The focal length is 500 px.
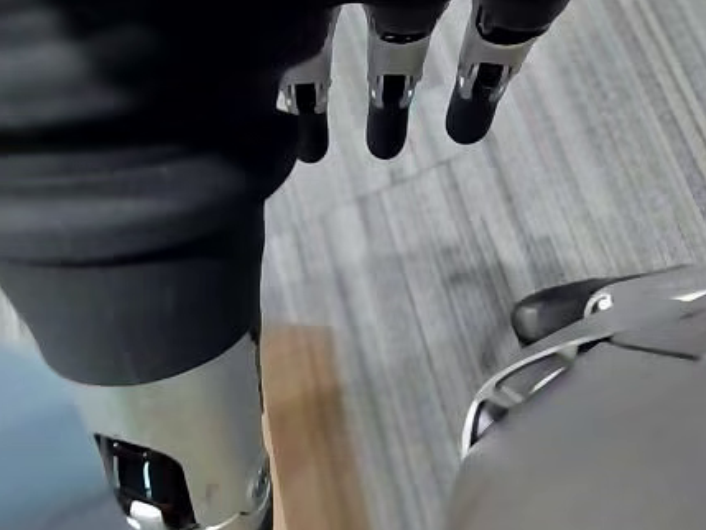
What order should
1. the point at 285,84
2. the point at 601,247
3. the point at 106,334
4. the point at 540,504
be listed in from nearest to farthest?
the point at 106,334 → the point at 540,504 → the point at 285,84 → the point at 601,247

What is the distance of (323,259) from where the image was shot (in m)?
0.662

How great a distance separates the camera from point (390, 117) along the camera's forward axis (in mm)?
182

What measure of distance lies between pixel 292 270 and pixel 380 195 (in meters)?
0.156

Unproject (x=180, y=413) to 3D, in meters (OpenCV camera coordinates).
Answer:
(-0.023, 0.020, 0.066)

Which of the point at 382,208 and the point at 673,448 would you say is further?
the point at 382,208

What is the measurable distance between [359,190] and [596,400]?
585mm

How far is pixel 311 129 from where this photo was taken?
16.2 centimetres

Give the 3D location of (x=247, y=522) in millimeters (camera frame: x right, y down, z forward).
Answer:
(-17, 42, 81)

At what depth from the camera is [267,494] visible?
0.286 ft

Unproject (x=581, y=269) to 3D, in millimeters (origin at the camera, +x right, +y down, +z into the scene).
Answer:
(245, 4, 565)

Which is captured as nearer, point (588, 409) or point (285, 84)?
point (588, 409)

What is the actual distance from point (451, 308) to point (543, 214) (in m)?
0.147

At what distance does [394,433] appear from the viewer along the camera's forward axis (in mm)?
603

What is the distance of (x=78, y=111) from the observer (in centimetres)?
4.5

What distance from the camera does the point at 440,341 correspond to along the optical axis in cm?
60.0

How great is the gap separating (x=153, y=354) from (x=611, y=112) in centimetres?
62.7

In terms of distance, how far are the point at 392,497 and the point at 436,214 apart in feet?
1.118

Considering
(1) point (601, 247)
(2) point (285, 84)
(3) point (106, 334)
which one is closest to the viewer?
(3) point (106, 334)

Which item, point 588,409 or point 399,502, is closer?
point 588,409

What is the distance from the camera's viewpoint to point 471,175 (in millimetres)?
614

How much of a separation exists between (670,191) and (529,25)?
515 mm

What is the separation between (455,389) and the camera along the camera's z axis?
1.931 feet
